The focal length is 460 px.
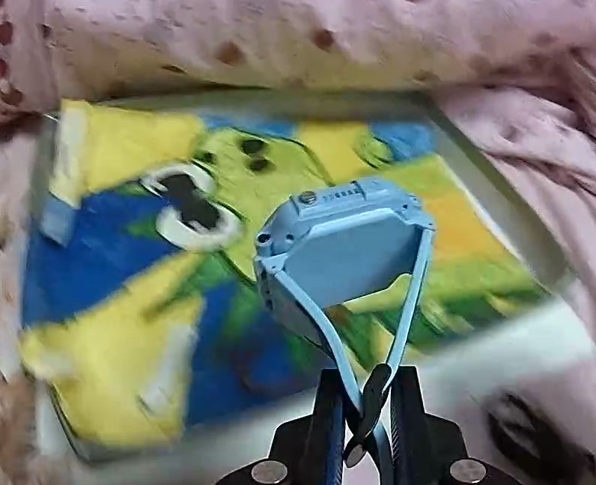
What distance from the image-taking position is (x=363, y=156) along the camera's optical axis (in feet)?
1.26

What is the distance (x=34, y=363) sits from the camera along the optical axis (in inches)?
6.56

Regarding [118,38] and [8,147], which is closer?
[118,38]

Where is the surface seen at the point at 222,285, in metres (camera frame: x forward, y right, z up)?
(0.272, -0.045, -0.025)

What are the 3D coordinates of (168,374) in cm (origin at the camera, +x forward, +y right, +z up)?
(22.7, -6.9, -6.7)

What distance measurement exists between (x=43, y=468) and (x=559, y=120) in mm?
540

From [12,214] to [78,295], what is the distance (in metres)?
0.08

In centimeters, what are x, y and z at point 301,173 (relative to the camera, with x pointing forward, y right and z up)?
(35.4, 0.2, 5.3)

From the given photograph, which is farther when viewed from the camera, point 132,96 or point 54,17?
point 132,96

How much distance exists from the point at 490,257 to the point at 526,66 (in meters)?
0.24

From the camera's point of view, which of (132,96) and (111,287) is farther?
(132,96)

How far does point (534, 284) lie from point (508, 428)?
128 mm

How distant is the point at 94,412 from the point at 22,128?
0.800 feet

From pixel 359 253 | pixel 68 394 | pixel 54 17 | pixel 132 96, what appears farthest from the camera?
pixel 132 96

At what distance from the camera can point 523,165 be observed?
17.42 inches

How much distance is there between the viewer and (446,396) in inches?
9.93

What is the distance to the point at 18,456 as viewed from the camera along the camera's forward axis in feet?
0.58

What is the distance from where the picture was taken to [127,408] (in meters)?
0.21

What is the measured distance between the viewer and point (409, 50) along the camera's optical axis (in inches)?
12.38

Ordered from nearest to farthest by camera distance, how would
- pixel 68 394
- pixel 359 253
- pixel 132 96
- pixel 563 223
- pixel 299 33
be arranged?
pixel 359 253 → pixel 68 394 → pixel 299 33 → pixel 132 96 → pixel 563 223

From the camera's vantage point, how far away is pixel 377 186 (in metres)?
0.14

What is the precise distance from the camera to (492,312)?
11.52 inches

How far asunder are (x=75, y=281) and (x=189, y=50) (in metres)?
0.16
